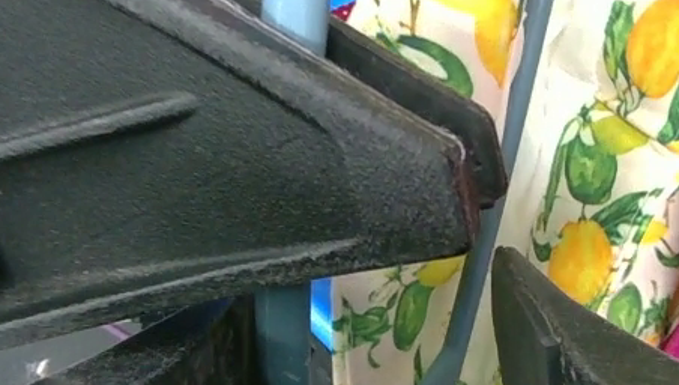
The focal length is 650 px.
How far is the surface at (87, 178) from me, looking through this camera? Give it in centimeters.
It's about 8.7 cm away.

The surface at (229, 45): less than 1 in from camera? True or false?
false

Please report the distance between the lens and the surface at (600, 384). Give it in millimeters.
About 67 mm.

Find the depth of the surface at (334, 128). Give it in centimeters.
About 7.3 cm from the camera.

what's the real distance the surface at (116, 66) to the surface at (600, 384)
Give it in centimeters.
Approximately 6.6 cm.

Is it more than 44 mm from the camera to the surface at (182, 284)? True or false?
true

